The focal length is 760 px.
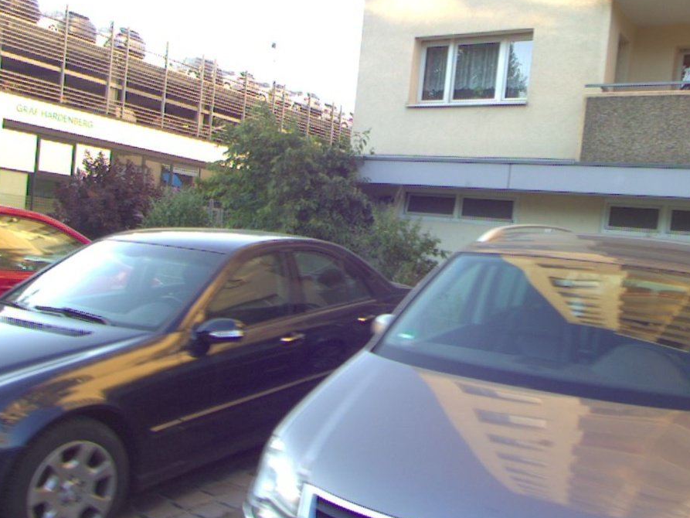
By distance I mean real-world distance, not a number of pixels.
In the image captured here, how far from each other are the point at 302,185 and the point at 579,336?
1041 cm

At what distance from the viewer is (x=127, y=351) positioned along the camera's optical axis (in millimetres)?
3745

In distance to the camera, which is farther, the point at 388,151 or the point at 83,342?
the point at 388,151

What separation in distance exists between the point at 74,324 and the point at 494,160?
1041 centimetres

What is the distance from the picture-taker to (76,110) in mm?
32750

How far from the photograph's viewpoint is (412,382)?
3016 millimetres

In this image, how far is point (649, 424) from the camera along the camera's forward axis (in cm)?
251

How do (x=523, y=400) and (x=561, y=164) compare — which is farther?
(x=561, y=164)

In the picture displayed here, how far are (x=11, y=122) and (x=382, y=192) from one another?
21025 millimetres

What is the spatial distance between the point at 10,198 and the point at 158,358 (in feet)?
166

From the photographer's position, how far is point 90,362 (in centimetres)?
367

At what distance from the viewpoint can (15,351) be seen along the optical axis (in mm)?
3626

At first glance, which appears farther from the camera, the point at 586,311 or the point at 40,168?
the point at 40,168

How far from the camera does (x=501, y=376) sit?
2973 mm

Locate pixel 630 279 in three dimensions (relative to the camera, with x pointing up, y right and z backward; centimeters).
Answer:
(-9, 130, -340)

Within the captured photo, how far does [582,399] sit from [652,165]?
31.5 feet

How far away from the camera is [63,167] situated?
3261 cm

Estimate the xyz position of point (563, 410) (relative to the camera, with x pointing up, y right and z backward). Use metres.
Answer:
(-0.53, 0.80, -2.72)

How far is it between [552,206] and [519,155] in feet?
3.39

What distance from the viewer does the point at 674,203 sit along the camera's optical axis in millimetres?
11714

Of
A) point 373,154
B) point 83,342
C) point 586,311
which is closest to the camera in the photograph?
point 586,311

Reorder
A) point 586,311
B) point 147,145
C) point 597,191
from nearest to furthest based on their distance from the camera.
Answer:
1. point 586,311
2. point 597,191
3. point 147,145

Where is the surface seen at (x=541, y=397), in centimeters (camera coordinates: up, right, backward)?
(-50, 74, -283)
